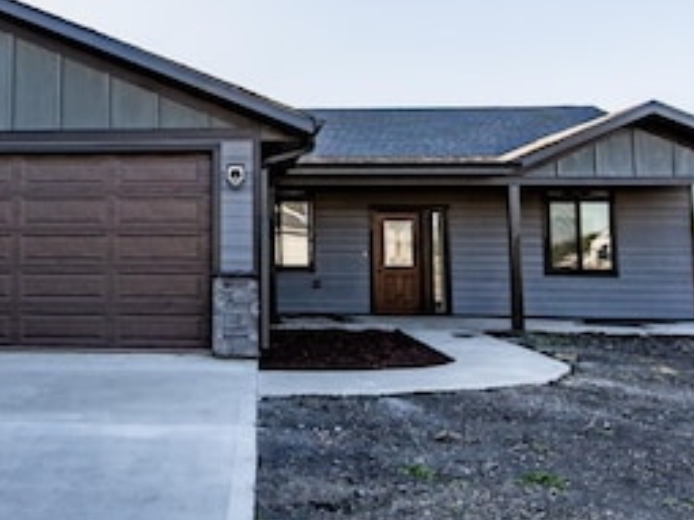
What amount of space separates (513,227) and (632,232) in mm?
3366

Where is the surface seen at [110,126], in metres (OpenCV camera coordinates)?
(-2.75, -1.55, 8.57)

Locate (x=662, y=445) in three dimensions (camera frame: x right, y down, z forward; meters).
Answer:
(2.05, 1.22, 6.19)

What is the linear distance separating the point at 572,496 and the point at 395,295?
1023 cm

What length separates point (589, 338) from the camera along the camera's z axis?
12.4 metres

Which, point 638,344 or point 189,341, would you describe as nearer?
point 189,341

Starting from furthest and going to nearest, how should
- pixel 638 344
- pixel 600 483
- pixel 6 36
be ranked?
pixel 638 344 → pixel 6 36 → pixel 600 483

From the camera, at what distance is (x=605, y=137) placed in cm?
1348

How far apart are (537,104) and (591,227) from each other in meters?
5.13

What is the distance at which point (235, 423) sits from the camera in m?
5.69

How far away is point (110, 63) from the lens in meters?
8.53

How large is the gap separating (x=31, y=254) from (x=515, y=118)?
12.1m

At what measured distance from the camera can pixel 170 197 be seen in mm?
8792

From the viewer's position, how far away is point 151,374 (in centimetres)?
744

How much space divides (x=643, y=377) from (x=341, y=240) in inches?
256

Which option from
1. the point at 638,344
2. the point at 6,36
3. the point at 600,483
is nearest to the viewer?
the point at 600,483

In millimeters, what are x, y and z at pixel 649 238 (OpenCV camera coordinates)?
(5009, -490, 15239)

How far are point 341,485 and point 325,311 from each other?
1013 centimetres

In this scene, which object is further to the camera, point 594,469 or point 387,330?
point 387,330

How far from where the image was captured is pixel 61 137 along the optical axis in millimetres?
8504

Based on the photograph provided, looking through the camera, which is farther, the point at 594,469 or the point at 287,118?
the point at 287,118

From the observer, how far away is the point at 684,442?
633 centimetres

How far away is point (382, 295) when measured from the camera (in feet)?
48.9
